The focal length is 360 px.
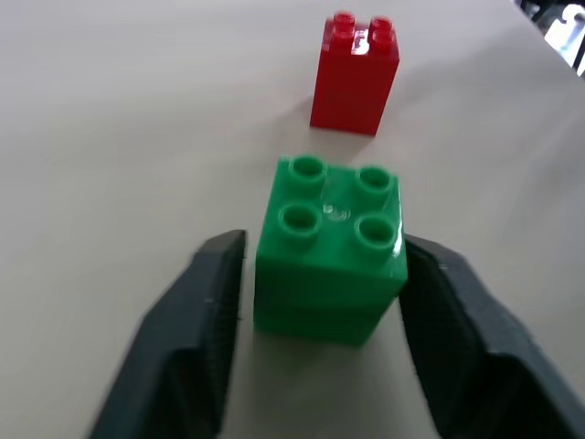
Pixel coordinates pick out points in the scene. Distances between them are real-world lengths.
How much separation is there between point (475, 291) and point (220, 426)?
0.058 m

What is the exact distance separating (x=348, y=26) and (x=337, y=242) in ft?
0.373

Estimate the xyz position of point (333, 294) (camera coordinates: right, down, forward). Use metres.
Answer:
(0.010, 0.018, 0.088)

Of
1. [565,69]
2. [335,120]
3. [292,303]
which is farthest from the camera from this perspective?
[565,69]

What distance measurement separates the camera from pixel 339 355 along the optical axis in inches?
3.94

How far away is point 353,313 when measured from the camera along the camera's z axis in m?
0.093

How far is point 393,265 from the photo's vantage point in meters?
0.081

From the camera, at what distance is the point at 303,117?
0.603ft

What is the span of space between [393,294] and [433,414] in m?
0.026

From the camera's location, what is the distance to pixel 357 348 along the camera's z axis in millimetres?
101

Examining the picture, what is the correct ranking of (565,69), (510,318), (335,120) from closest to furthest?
(510,318) < (335,120) < (565,69)

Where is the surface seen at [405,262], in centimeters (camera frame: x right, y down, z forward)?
(2.6, 0.9, 8.2)

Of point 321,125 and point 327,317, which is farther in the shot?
point 321,125

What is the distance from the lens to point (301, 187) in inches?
3.49

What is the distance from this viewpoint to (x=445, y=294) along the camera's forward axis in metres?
0.072

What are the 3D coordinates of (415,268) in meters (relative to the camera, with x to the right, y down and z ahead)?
(0.030, 0.012, 0.088)

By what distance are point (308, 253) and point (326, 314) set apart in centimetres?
2.2

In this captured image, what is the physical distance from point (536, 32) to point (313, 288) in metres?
0.307

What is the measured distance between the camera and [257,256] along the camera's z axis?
82 mm

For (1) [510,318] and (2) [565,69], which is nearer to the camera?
(1) [510,318]

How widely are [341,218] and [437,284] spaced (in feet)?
0.086

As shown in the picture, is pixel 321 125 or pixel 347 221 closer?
pixel 347 221

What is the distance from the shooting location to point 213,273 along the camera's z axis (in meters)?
0.077
